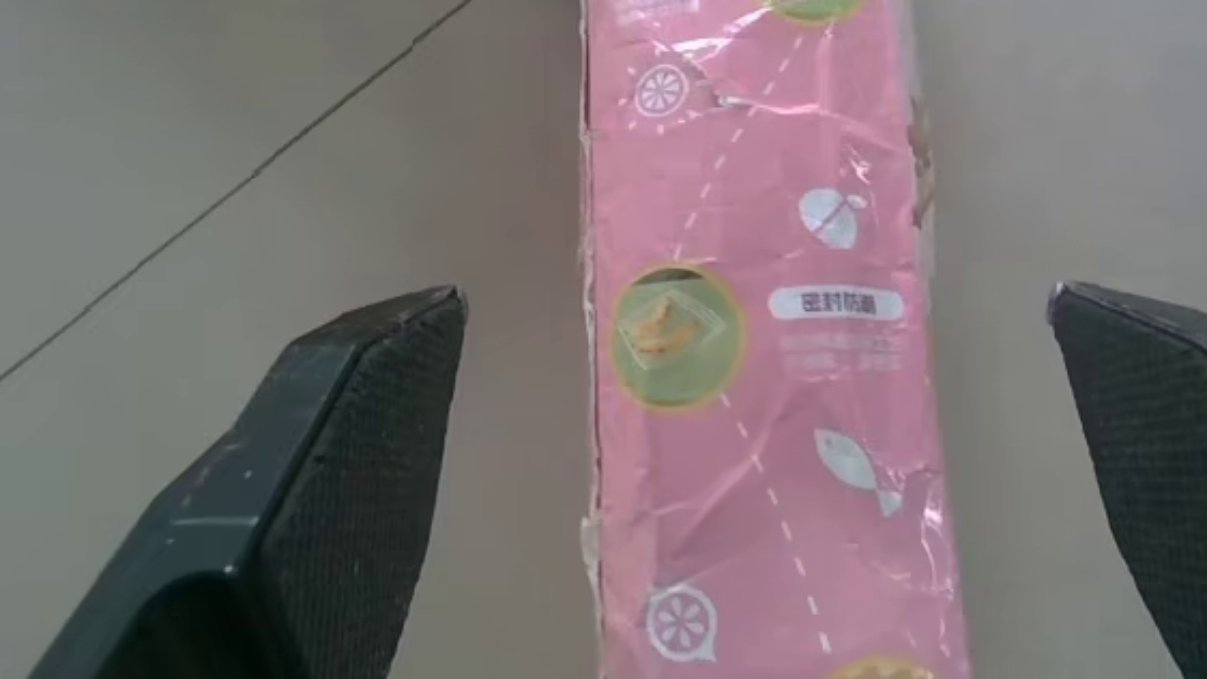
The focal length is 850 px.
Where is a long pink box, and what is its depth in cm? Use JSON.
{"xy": [761, 297], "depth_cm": 12.9}
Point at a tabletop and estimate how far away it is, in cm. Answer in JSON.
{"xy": [1160, 37], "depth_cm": 19.9}
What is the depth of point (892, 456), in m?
0.121
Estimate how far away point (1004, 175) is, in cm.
18.9
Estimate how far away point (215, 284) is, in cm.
18.7
